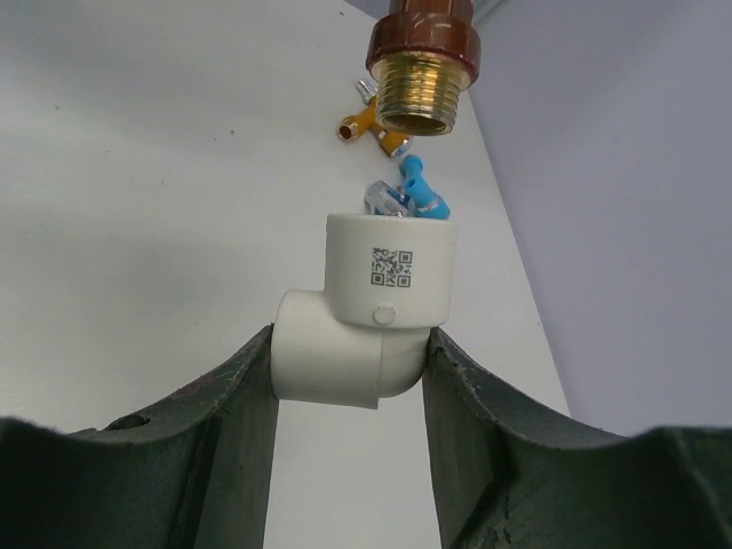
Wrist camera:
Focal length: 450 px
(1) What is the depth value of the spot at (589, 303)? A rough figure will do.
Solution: Approximately 65 centimeters.
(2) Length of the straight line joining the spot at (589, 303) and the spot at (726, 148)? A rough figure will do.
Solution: Approximately 25 centimeters.
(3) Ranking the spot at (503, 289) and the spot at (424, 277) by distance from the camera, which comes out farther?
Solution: The spot at (503, 289).
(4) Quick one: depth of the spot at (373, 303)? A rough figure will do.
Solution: Approximately 12 centimeters.
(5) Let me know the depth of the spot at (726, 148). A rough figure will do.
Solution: Approximately 53 centimeters.
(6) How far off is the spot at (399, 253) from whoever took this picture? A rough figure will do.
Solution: Approximately 11 centimeters.
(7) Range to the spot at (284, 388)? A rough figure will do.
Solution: Approximately 12 centimeters.
